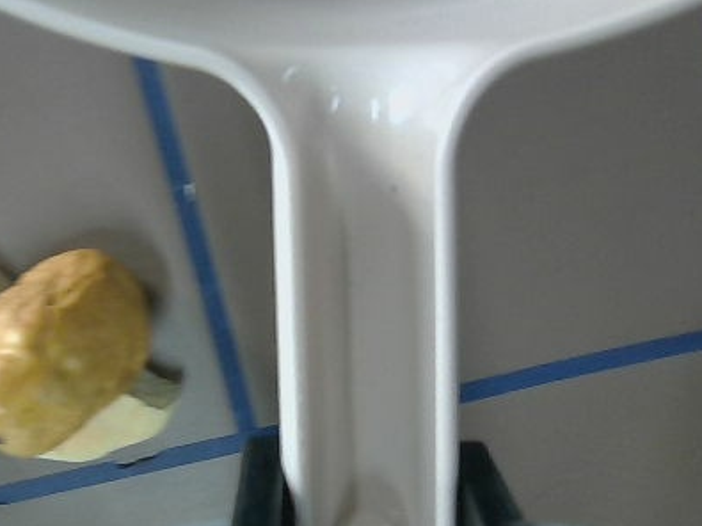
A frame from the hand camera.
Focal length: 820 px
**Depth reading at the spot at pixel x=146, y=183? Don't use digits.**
thirty-three centimetres

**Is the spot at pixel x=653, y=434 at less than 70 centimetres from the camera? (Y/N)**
Y

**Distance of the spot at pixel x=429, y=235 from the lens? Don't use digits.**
fifteen centimetres

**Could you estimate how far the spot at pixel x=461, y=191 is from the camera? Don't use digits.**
thirty-six centimetres

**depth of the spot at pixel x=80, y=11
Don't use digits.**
fourteen centimetres

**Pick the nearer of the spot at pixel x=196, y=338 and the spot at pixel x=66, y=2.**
the spot at pixel x=66, y=2

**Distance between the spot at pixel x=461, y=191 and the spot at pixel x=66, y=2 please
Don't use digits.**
twenty-three centimetres

